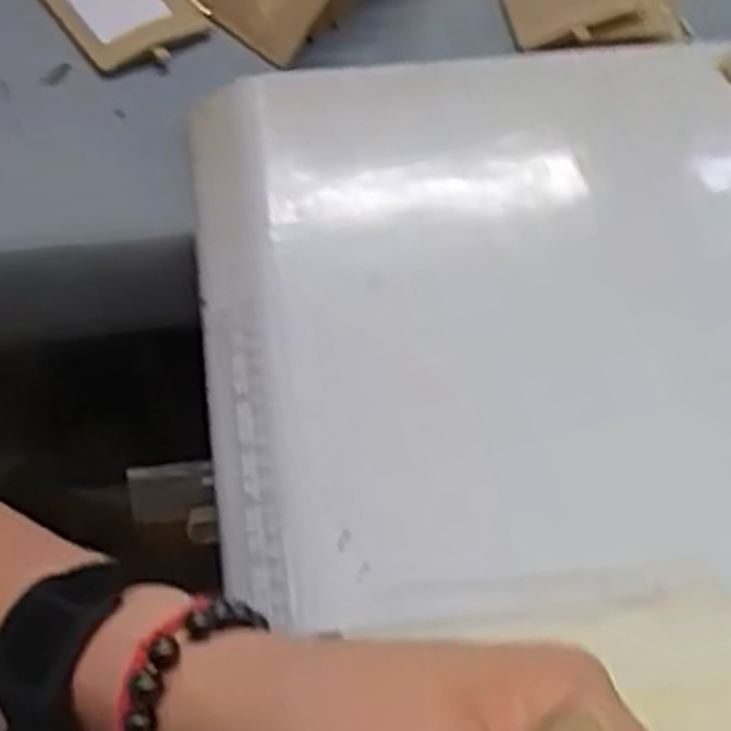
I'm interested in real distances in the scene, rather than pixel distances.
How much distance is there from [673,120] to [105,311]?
1.054 ft

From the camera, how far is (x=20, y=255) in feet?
1.857

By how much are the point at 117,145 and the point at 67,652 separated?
1.208ft

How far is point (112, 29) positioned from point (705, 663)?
47.5 centimetres

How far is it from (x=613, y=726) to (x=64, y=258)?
40.9cm

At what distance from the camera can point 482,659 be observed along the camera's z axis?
25.3cm

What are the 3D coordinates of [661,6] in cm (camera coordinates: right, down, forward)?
(17.5, -21.4, 65.1)

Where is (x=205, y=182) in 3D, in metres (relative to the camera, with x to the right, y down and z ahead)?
(-0.084, -0.096, 0.568)

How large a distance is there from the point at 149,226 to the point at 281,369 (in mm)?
128

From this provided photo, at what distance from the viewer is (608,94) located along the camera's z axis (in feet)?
1.903

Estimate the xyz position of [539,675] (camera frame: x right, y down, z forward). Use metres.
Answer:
(0.037, 0.066, 0.250)

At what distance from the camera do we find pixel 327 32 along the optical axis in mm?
684

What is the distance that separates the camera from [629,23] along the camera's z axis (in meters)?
0.649

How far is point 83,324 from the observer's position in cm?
61.4

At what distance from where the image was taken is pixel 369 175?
0.553m

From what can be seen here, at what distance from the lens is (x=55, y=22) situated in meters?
0.648

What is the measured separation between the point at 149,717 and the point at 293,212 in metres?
0.332

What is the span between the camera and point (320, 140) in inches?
22.29
